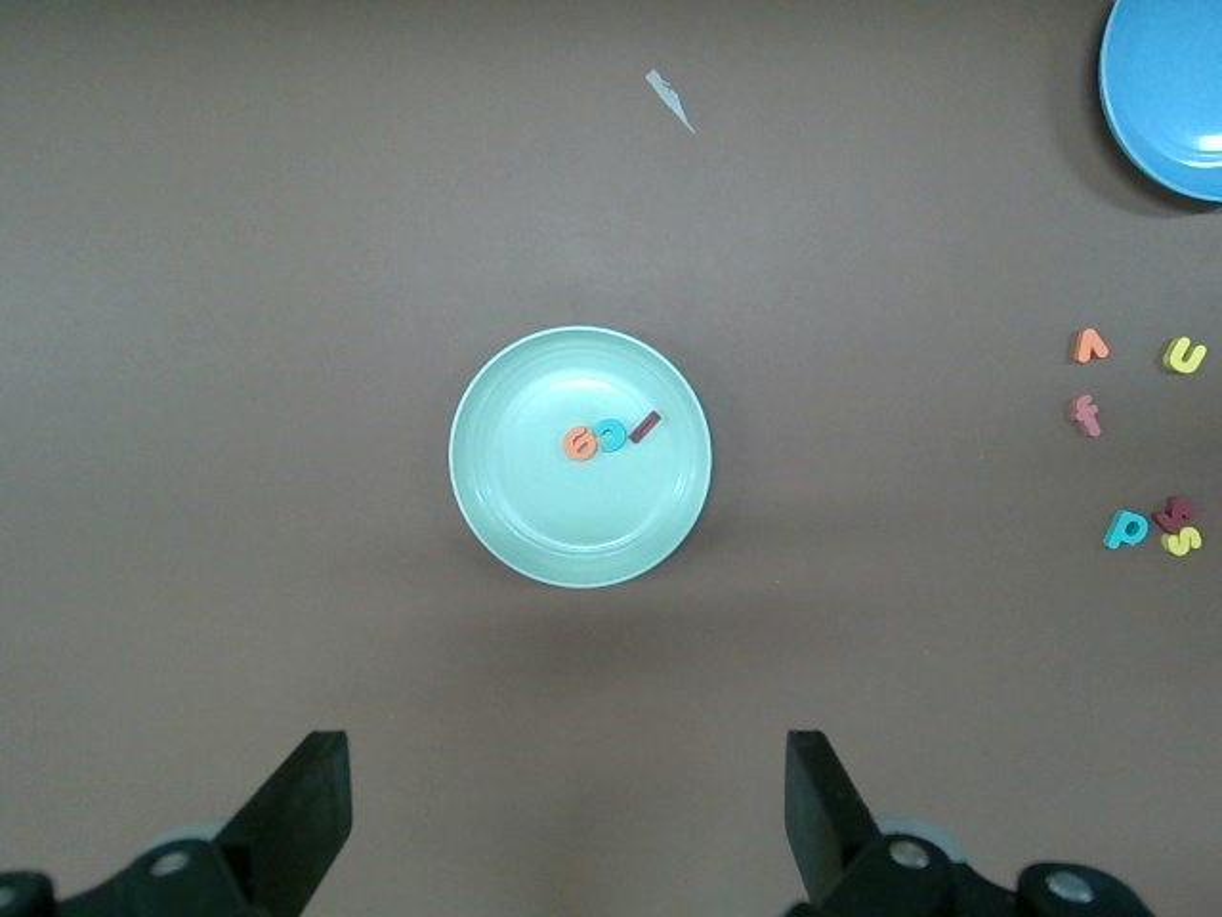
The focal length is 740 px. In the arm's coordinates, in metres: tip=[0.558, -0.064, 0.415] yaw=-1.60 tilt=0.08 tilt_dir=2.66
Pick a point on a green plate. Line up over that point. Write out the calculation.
Green plate: at (516, 507)
Where the gripper would land: (621, 463)
Gap right in the image ≈ -0.082 m
Gap up in the image ≈ -0.032 m
Image right, in the arm's axes = (cos(yaw), sin(yaw)) = (cos(-1.60), sin(-1.60)) = (-0.029, -1.000)
Image up, in the arm's axes = (-sin(yaw), cos(yaw)) = (1.000, -0.029)
Move = gap right · image right + gap up · image up = -0.082 · (-0.029, -1.000) + (-0.032) · (1.000, -0.029) = (-0.030, 0.083) m
Goal = tip + move = (0.558, -0.064) + (-0.030, 0.083) = (0.528, 0.019) m
Length of the move = √((-0.030)² + 0.083²) = 0.088 m
Lined up already (within 0.02 m)? 0.088 ≥ 0.02, so no
